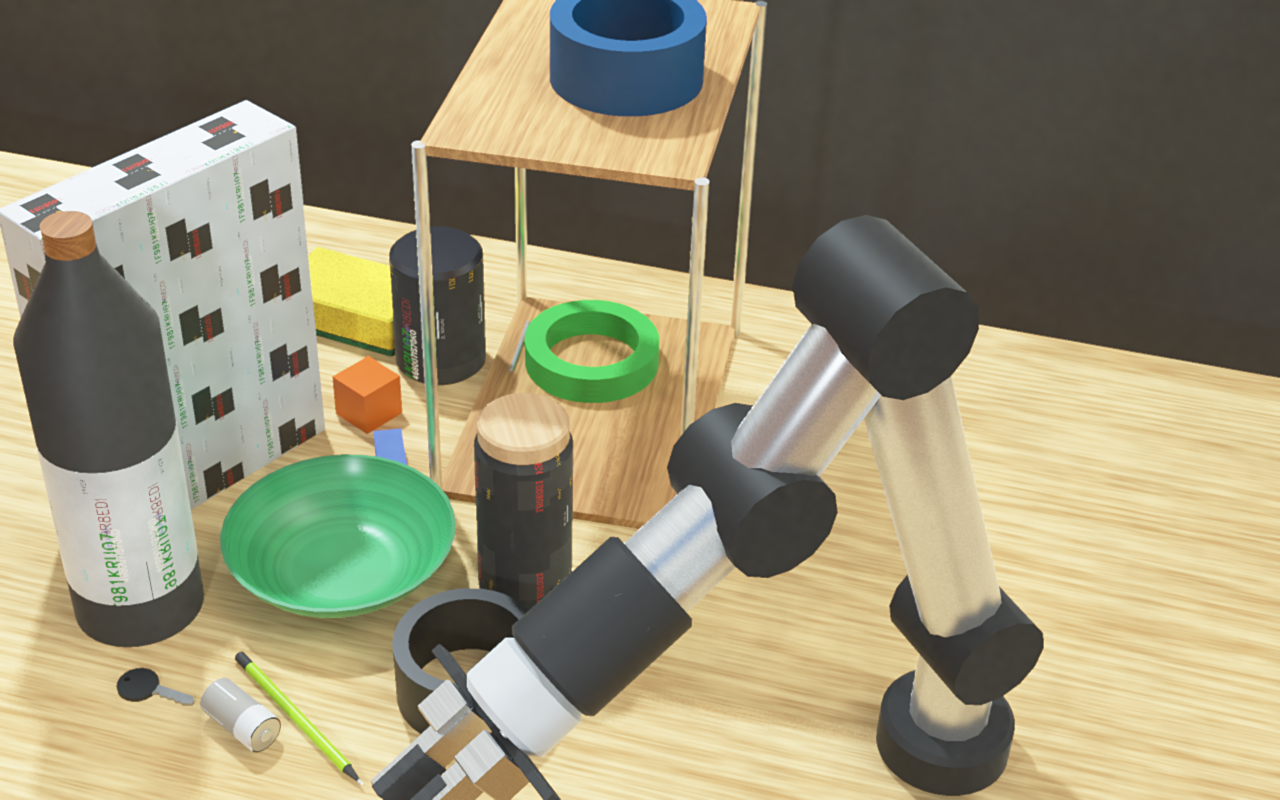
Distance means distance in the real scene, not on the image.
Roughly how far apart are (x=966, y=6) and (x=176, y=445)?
773 millimetres

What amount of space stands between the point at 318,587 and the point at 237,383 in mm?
164

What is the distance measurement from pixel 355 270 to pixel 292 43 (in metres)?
0.331

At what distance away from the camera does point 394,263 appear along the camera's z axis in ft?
4.619

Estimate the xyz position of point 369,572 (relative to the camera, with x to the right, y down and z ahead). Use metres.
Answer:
(-0.192, 0.122, 1.284)

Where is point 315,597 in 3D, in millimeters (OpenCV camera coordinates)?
(-227, 138, 1263)

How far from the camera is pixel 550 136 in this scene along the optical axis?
1.182 metres

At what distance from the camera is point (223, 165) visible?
1.212 m

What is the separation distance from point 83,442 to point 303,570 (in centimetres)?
22.0

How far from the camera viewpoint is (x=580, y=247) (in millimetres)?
1791

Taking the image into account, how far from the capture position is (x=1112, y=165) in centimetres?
158.7

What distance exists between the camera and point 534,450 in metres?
1.168

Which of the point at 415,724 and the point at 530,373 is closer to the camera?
the point at 415,724

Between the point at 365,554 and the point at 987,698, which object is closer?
the point at 987,698

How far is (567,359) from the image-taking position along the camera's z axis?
148.3 centimetres

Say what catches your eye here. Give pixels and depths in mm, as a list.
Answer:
- battery (240, 714): 1150 mm
- key (148, 687): 1193 mm

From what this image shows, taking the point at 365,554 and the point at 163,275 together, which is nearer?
the point at 163,275

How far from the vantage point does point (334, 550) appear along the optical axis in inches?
51.23
